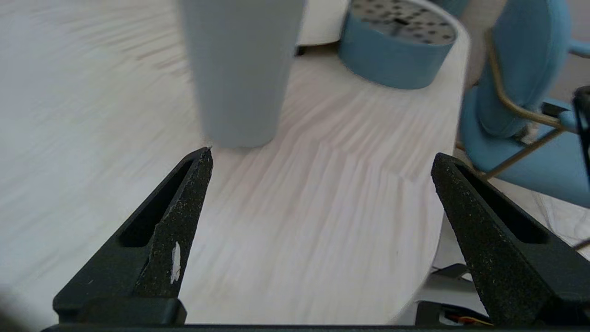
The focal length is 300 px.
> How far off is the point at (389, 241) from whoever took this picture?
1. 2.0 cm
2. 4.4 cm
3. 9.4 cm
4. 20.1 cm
4
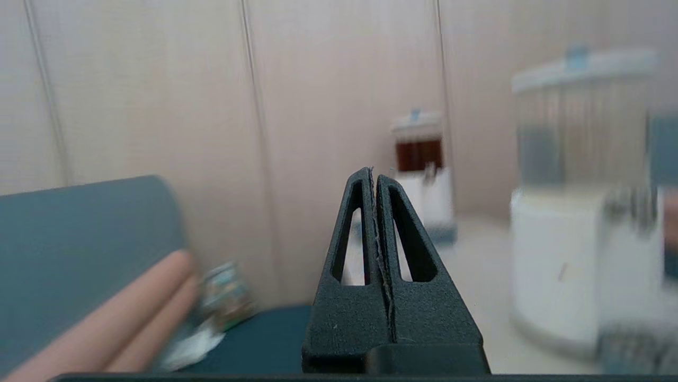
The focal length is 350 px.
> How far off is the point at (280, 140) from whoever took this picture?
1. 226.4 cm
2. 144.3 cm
2
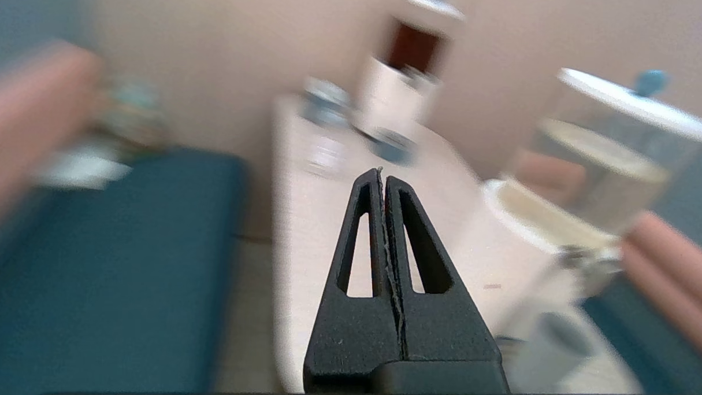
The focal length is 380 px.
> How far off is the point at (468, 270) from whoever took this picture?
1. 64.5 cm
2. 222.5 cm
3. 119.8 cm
1
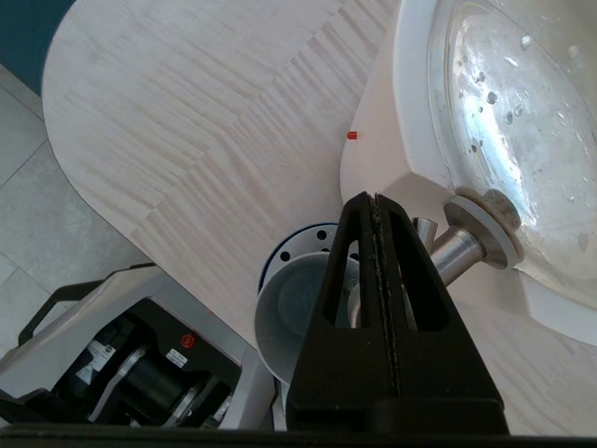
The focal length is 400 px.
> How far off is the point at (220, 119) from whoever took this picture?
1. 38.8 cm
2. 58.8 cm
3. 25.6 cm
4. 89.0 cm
1
